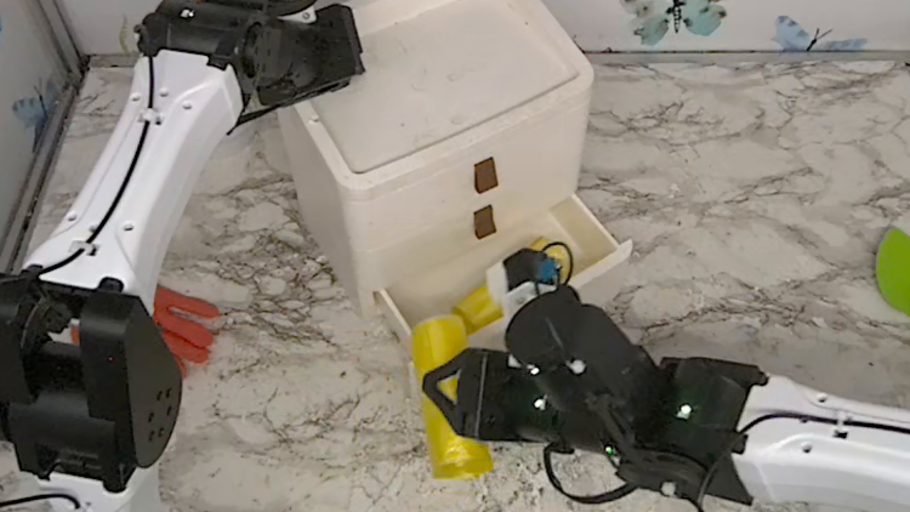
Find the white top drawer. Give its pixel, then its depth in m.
(483, 170), 0.854 m
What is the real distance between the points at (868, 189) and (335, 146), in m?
0.664
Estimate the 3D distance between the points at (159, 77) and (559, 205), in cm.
51.2
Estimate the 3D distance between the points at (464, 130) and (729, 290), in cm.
38.4
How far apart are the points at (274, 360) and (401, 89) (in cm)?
32.1
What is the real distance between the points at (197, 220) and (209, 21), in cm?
49.4
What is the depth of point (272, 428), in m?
0.913
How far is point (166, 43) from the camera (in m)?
0.613
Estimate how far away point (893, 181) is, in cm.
110.7
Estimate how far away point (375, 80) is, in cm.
89.4
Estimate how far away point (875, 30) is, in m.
1.244
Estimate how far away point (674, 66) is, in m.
1.232
